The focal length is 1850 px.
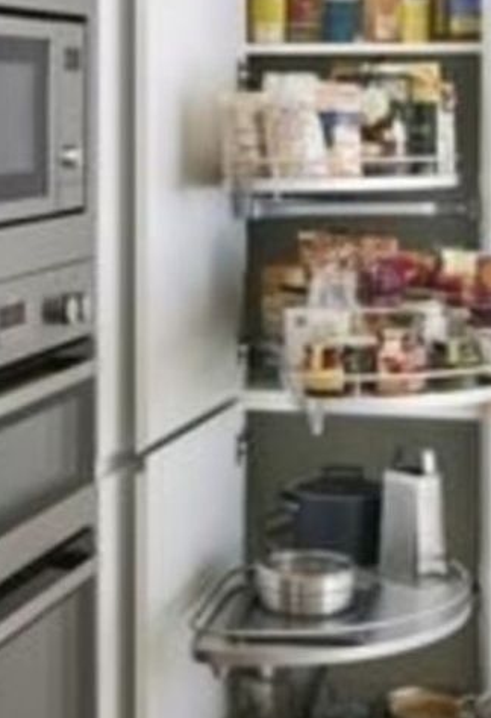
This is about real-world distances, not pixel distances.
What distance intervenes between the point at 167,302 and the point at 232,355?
0.36 metres

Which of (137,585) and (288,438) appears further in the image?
(288,438)

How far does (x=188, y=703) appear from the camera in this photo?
9.23 feet

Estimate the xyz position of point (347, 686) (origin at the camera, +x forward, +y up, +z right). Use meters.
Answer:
(3.26, -0.58, 0.18)

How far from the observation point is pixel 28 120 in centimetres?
222

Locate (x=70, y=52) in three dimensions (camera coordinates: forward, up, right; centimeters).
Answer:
(233, 39, -22)

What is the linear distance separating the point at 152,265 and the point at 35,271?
1.21 feet

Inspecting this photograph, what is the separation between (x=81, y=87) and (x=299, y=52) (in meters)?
0.80

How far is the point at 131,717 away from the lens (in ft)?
8.64

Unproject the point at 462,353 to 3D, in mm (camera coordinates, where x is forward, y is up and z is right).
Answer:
(2764, 8, 325)

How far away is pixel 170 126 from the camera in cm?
265

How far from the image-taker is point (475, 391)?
2741 mm

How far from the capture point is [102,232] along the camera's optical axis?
2460mm

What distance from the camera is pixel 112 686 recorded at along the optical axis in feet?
8.45

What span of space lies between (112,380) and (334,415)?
71 centimetres

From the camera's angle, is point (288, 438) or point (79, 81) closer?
point (79, 81)

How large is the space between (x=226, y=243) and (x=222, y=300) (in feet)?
0.34

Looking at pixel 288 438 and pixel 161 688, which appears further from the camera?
pixel 288 438

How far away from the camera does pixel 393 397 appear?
8.76ft

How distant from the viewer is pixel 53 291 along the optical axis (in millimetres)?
2283

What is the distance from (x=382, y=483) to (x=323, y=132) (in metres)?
0.58
